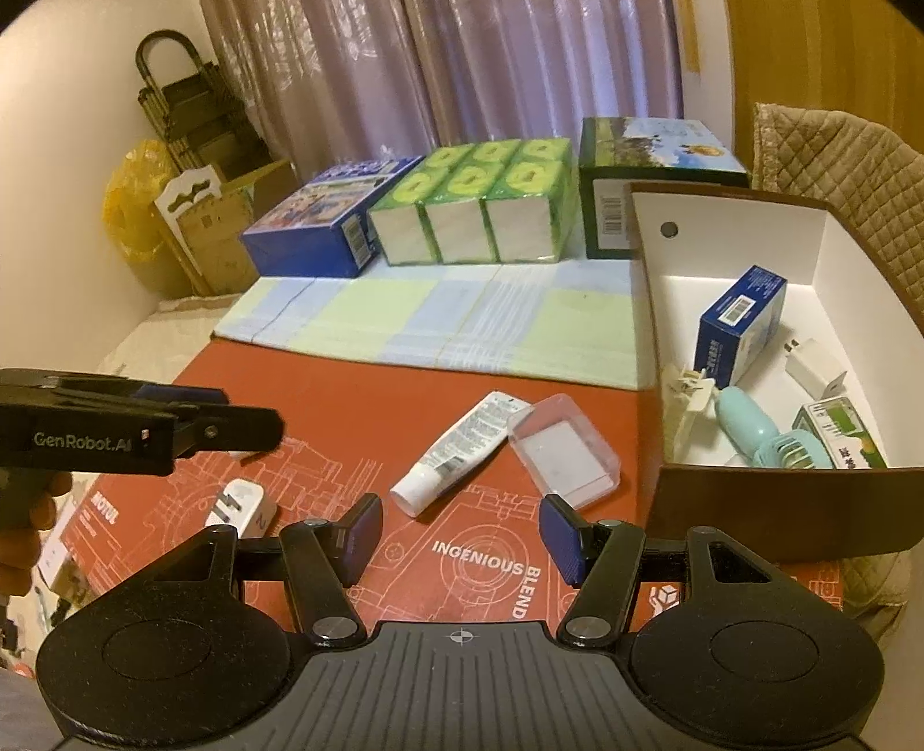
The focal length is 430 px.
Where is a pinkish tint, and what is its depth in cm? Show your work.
Position in the image: (563, 451)
Edges: (529, 475), (598, 431)
Apparent size = √((598 − 529)² + (475 − 431)²) = 82 px
Real size ≈ 6.3 cm
Depth = focal length × real size / apparent size = 430 × 6.3 / 82 = 33.0 cm
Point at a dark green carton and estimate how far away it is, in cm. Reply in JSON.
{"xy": [653, 174], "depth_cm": 39.5}
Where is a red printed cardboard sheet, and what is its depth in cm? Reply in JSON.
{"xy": [347, 399], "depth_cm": 43.3}
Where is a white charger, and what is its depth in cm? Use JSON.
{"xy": [815, 359], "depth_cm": 29.0}
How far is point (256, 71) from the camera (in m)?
1.360
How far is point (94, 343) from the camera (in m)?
1.264
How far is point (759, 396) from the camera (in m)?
0.314
